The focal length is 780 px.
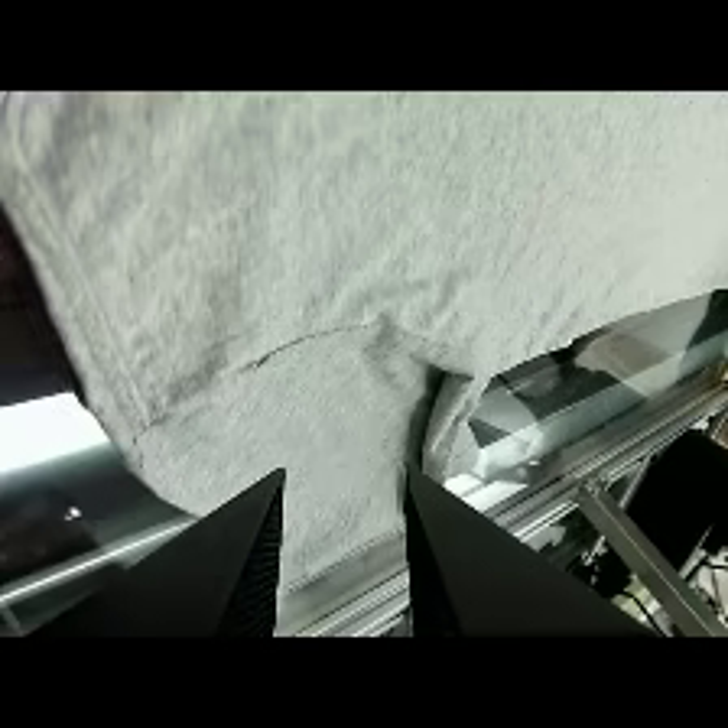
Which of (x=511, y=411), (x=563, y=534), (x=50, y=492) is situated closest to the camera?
(x=50, y=492)

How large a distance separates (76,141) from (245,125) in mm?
53

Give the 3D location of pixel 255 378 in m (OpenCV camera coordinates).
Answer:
(-0.032, 0.001, 0.299)

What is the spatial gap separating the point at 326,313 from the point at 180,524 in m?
0.110

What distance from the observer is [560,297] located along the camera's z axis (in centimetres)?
44.3

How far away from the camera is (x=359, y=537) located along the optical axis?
1.340ft

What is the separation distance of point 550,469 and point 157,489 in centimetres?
39.9

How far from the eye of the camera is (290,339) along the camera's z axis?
0.985 ft

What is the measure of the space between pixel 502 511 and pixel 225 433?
338 mm

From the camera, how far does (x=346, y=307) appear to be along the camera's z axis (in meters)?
0.312

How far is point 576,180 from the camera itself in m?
0.382

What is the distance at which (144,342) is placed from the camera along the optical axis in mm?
251

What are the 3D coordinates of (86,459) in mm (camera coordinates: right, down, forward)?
(-89, 29, 274)

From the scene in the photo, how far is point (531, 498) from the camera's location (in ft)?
2.005

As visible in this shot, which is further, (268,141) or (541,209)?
(541,209)

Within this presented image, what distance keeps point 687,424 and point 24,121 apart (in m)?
0.719

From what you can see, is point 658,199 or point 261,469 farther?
point 658,199

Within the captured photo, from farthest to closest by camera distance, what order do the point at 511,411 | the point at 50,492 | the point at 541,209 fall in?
the point at 511,411, the point at 541,209, the point at 50,492

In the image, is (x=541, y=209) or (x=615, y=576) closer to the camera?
(x=541, y=209)

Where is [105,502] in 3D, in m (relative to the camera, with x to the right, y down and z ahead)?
(-0.088, 0.047, 0.293)

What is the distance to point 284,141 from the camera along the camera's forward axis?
0.244m

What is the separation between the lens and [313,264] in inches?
11.24

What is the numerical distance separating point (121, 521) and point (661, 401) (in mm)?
566
